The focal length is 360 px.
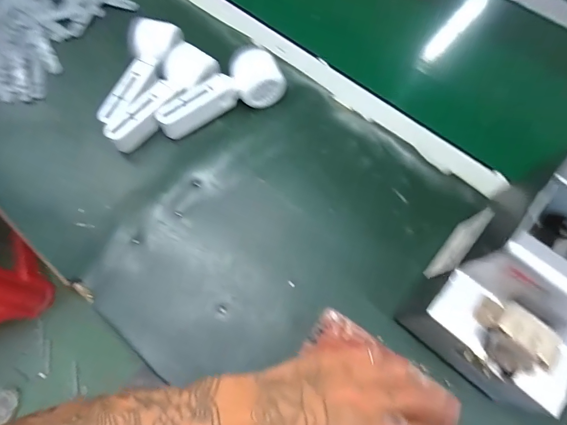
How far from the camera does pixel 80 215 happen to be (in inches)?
16.63

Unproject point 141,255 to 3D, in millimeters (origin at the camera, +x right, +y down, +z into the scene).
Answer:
(-167, 50, 408)

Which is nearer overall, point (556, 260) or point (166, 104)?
point (556, 260)

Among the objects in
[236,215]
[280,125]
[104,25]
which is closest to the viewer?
[236,215]

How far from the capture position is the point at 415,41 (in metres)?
1.253

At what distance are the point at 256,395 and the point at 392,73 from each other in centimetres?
131.3

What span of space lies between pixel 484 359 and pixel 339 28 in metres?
1.054

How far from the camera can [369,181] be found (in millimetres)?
470

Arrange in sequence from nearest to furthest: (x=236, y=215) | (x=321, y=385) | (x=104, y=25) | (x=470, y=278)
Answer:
(x=321, y=385)
(x=470, y=278)
(x=236, y=215)
(x=104, y=25)

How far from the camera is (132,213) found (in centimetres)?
42.2

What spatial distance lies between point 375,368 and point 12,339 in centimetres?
119.2

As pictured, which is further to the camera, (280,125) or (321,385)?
(280,125)

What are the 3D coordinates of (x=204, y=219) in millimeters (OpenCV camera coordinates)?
(-98, 9, 433)

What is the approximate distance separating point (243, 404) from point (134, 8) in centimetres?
57.6

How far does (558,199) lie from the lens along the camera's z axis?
1.164ft

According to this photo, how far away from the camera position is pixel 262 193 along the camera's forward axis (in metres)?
0.442

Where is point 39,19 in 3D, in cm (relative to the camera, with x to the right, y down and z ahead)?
(-37.0, -29.3, 51.1)

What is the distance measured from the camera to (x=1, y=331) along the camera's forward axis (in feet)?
3.413

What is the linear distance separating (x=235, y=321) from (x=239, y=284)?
0.136 ft

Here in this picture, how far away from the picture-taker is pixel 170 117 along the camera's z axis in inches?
17.07

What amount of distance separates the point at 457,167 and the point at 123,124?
418 mm

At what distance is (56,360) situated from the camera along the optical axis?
3.287 ft

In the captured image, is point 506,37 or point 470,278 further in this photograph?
point 506,37
